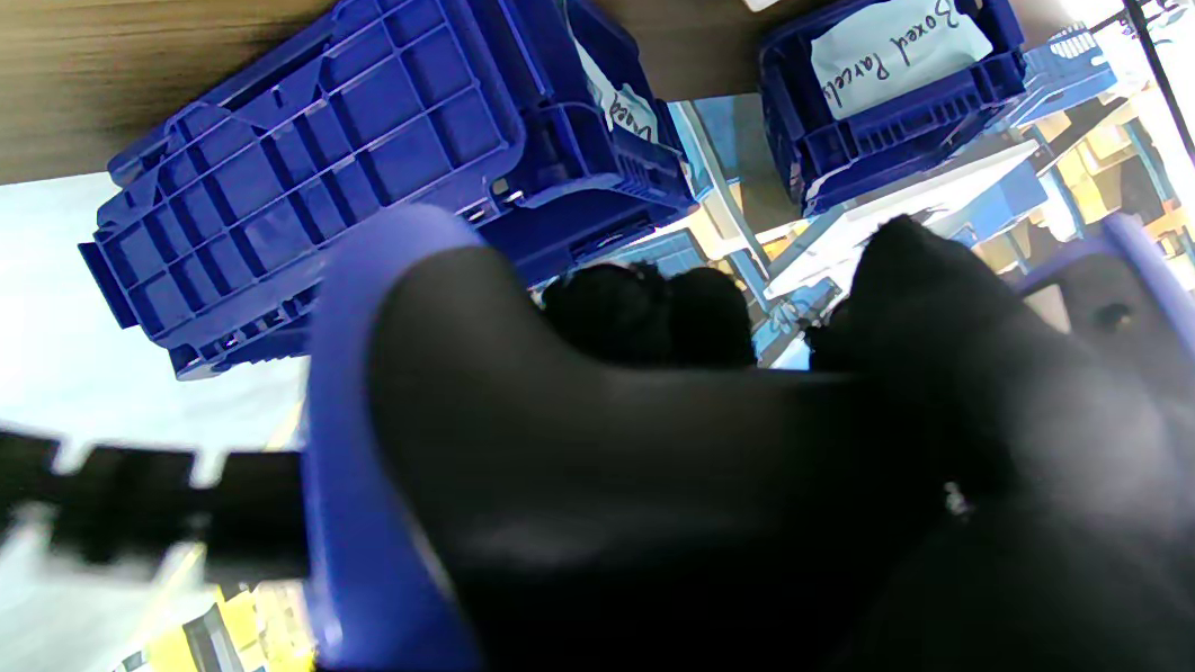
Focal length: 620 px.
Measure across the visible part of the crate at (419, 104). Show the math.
True size ≈ 34.6 cm
Edge pixels: (108, 304), (633, 42)
Size in pixels = sqrt((633 - 108)^2 + (304 - 42)^2) = 587 px
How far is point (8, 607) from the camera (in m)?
0.361
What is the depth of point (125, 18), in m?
0.275
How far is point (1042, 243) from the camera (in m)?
0.965
